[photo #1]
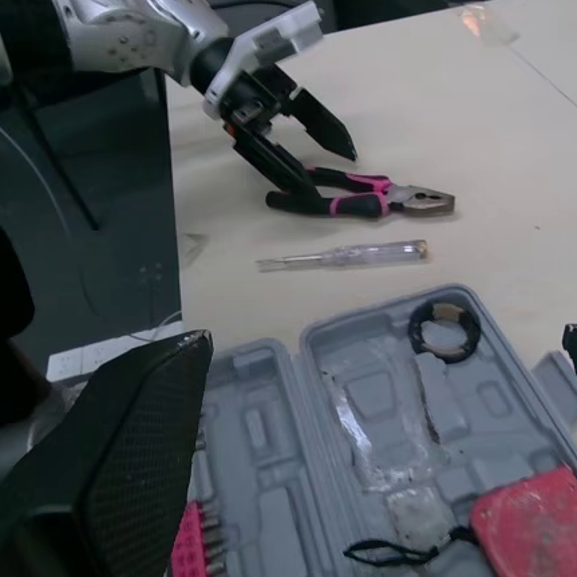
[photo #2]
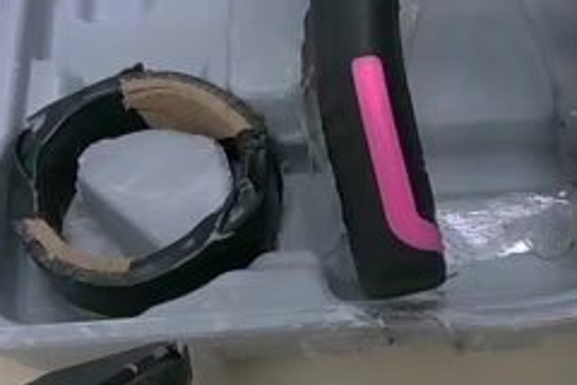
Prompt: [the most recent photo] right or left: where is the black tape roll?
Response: Left

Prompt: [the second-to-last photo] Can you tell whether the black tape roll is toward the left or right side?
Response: Right

